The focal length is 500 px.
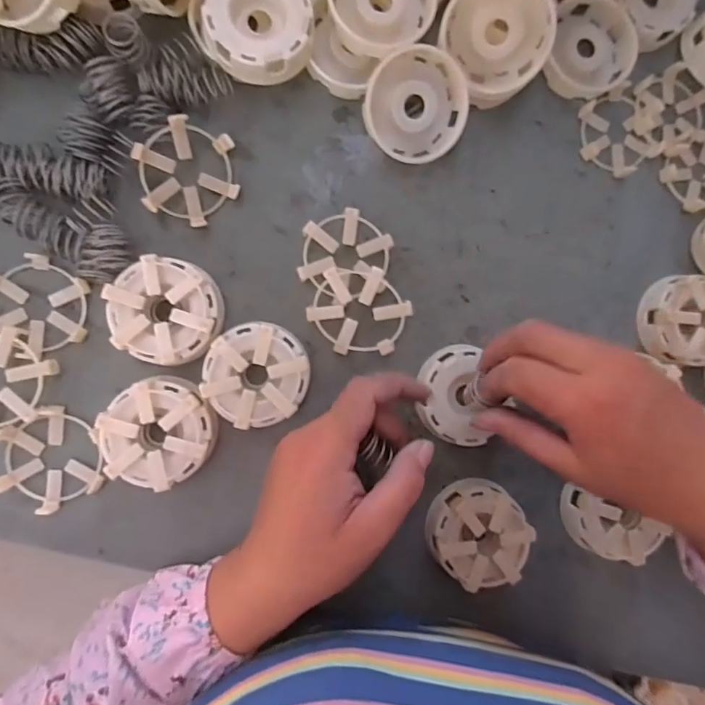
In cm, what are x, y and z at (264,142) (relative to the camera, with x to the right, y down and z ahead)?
(-6.0, -14.2, 33.3)

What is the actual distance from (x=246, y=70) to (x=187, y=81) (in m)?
0.038

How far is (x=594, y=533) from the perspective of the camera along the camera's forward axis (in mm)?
337

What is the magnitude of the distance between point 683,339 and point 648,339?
23 millimetres

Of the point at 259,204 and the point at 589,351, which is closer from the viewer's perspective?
the point at 589,351

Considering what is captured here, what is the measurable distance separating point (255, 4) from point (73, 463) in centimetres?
30.7

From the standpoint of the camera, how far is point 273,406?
1.030 feet

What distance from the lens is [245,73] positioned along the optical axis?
0.986 ft

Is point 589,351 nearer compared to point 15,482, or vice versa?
point 589,351

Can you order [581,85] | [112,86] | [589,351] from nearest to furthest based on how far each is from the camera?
[589,351], [112,86], [581,85]

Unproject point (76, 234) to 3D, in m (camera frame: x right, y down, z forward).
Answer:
(-0.168, -0.072, 0.303)

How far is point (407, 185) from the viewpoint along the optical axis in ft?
1.127

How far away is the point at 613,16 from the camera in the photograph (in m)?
0.343

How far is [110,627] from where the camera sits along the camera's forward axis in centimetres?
28.5

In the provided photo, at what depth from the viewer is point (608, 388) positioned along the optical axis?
0.237m

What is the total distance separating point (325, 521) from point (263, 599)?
5.3 centimetres

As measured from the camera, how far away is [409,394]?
0.944ft

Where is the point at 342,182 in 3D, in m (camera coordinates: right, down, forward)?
(-0.007, -0.117, 0.337)

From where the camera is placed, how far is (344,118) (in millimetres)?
336

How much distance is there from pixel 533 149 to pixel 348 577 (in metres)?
0.310

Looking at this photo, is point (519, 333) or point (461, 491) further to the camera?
point (461, 491)

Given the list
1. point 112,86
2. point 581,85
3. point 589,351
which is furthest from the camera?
point 581,85

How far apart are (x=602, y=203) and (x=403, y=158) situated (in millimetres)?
152
